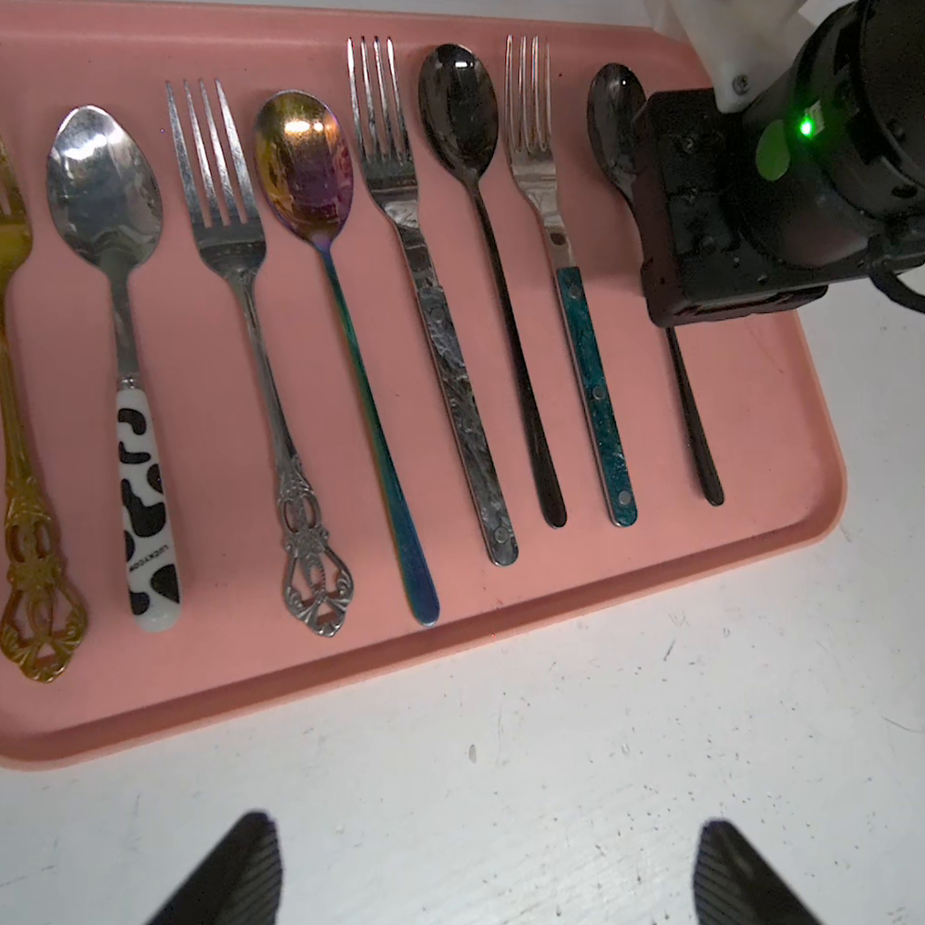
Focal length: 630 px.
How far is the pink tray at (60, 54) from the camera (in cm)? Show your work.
True span: about 27.4 cm
Edge pixels: (326, 12), (394, 667)
Span in the image = sqrt((394 - 326)^2 + (667 - 12)^2) = 659 px
Distance from the camera = focal length * true span / span in the image = 630 * 27.4 / 659 = 26.2 cm
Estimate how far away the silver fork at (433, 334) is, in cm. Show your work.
True span: about 23.4 cm
Edge pixels: (359, 38), (490, 559)
Span in the image = sqrt((490 - 359)^2 + (559 - 38)^2) = 537 px
Distance from the camera = focal length * true span / span in the image = 630 * 23.4 / 537 = 27.5 cm
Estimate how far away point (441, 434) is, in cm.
26.9
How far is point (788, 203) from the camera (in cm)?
18.2
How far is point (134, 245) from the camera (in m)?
0.242
